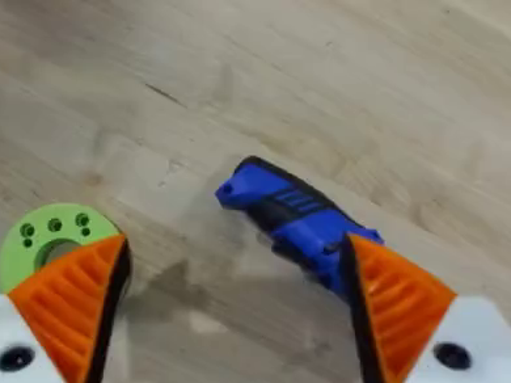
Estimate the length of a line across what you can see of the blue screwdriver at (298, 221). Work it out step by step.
Real size ≈ 4.6 cm
Endpoints: (278, 252), (319, 191)
Size in the image = √((319 − 278)² + (252 − 191)²) = 73 px
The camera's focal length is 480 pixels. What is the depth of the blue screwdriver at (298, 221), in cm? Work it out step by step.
Depth = focal length × real size / size in the image = 480 × 4.6 / 73 = 30.2 cm
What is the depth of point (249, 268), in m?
0.320
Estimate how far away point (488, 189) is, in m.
0.335
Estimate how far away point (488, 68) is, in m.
0.345
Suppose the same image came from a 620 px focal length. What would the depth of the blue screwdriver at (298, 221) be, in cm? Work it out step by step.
Depth = focal length × real size / size in the image = 620 × 4.6 / 73 = 39.1 cm
